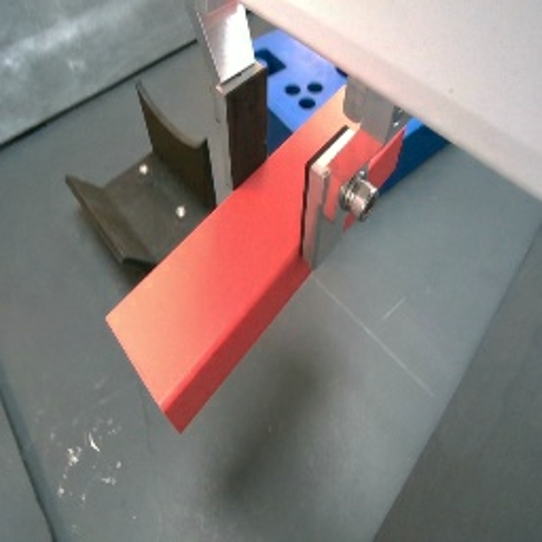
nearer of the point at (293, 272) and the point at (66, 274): the point at (293, 272)
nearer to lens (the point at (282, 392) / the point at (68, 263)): the point at (282, 392)
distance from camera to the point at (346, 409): 10.1 in
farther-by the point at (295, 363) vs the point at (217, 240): 5.4 in
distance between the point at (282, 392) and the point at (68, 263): 9.4 in
